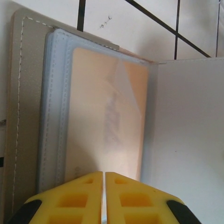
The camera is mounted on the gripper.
(1) What's the spatial distance between the spot at x=196, y=23 and the tan card at pixel x=102, y=116?
Solution: 16.3cm
(2) checking depth order, the tan card at pixel x=102, y=116 or the spot at x=25, y=37 nearer the camera?
Solution: The spot at x=25, y=37
(3) Please report the distance between the lens and the spot at x=62, y=176.
Solution: 8.3cm
(4) Work out how far the spot at x=108, y=153 is from the camera's viewpoint.
Solution: 10.1cm
(5) depth from camera for the spot at x=218, y=185
Solution: 9.7cm
(6) how far away is the spot at x=196, y=23 from the camera in this shot
Solution: 19.4cm
